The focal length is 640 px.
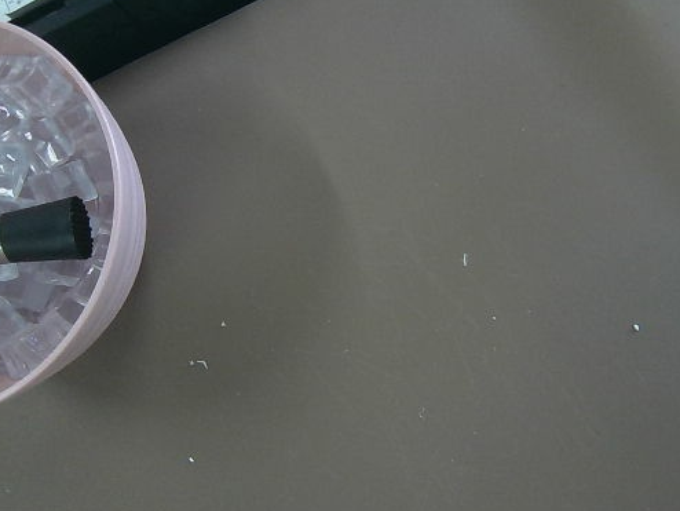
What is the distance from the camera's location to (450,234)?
368 mm

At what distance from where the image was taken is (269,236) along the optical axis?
1.265ft

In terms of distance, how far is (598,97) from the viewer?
0.364 m

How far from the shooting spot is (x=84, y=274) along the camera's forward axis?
13.49 inches

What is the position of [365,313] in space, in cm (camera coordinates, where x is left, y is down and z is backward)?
(-1.5, 3.4, -37.1)

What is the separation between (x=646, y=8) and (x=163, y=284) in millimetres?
329

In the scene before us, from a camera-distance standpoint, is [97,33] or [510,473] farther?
[97,33]

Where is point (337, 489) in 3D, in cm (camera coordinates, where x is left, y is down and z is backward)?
(0.1, 13.2, -36.1)

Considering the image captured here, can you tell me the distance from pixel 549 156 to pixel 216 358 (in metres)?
0.227

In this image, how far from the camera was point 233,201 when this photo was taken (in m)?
0.392

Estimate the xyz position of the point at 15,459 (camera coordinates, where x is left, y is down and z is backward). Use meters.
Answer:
(0.194, 0.122, -0.394)

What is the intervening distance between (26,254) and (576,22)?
0.325 meters

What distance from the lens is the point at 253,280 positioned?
38.4 cm

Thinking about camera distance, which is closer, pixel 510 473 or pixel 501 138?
pixel 510 473

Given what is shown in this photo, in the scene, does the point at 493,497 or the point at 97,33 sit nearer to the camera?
the point at 493,497

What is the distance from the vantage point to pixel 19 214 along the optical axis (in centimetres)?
31.8

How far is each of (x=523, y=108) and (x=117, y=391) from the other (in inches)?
11.53

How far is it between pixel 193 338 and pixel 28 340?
87 mm

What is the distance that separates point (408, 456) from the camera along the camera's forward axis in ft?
1.172

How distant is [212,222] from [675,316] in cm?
27.1

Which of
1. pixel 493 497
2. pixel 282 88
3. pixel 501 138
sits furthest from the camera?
pixel 282 88

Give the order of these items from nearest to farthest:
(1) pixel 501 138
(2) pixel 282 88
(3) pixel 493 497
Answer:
(3) pixel 493 497, (1) pixel 501 138, (2) pixel 282 88

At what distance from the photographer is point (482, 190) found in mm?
368
